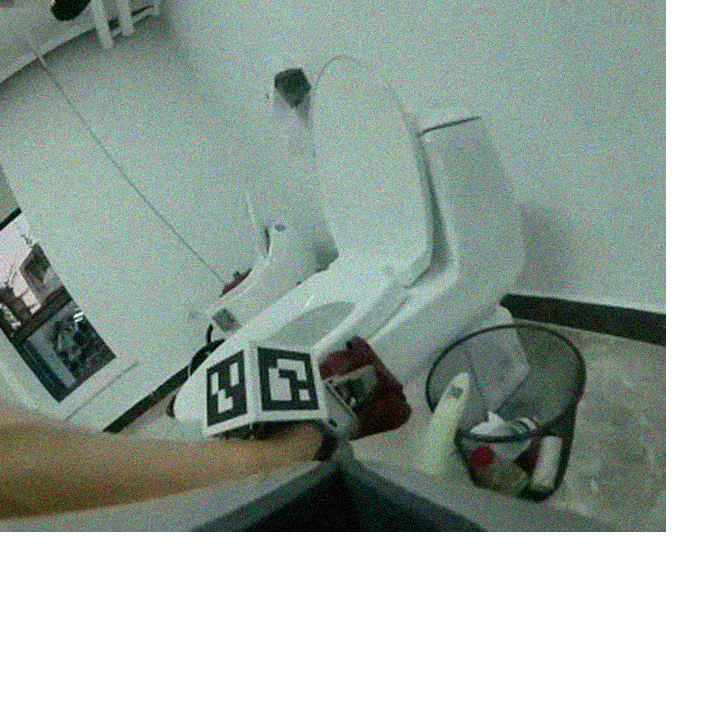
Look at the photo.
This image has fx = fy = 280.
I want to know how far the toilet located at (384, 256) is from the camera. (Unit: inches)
21.4
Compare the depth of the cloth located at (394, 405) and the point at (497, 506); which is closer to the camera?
point at (497, 506)
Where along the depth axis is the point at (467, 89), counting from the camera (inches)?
24.5
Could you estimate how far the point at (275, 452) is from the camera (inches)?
6.7
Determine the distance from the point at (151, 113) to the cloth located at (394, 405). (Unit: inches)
97.1
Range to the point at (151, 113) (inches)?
72.7
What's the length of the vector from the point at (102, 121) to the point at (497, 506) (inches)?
104.3
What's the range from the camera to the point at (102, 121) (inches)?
66.9
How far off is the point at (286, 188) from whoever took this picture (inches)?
68.6
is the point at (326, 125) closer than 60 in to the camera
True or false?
True.
